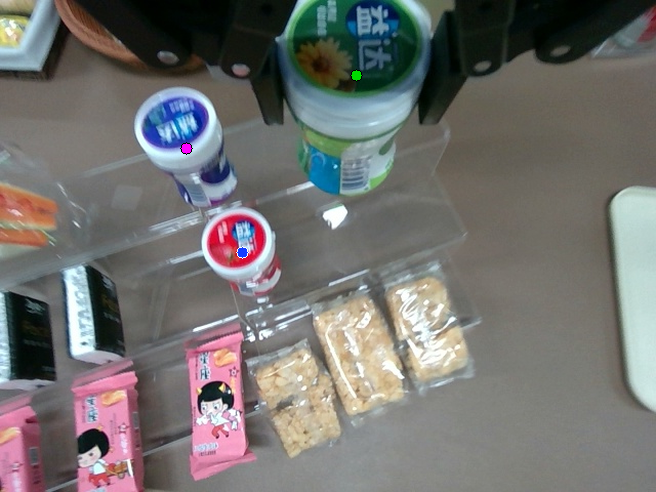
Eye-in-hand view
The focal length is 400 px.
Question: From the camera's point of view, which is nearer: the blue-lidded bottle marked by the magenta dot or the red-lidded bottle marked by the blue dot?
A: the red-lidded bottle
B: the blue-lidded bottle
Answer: B

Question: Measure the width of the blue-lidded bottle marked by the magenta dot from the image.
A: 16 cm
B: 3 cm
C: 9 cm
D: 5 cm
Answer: D

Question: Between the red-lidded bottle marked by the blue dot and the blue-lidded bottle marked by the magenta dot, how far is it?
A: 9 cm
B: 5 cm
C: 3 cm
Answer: A

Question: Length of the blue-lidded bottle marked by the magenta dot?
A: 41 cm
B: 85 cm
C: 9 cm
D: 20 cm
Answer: C

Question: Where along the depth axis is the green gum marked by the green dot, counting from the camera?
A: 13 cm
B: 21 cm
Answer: A

